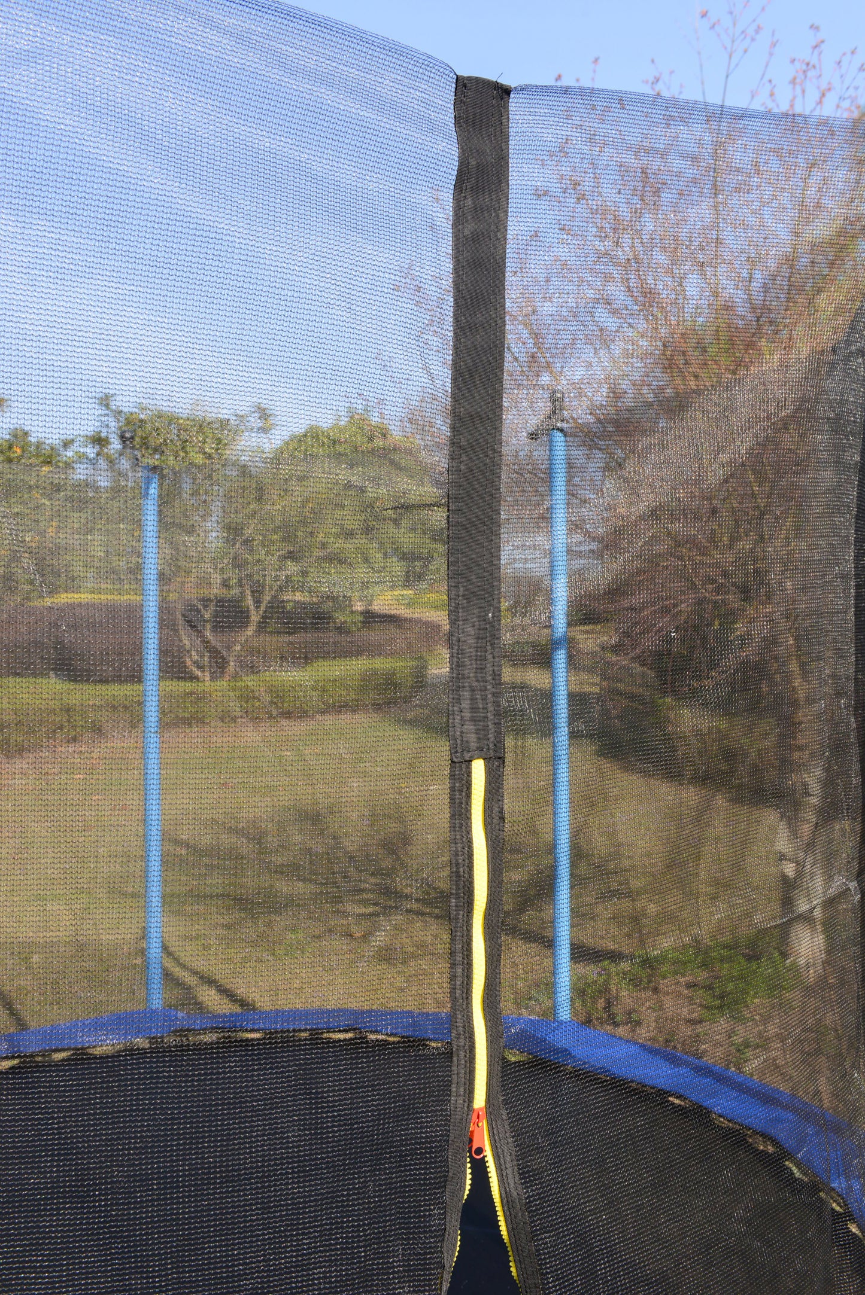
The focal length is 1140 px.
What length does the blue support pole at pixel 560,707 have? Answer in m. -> 1.60 m.
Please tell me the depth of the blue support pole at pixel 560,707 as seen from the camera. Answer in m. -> 3.07 m.
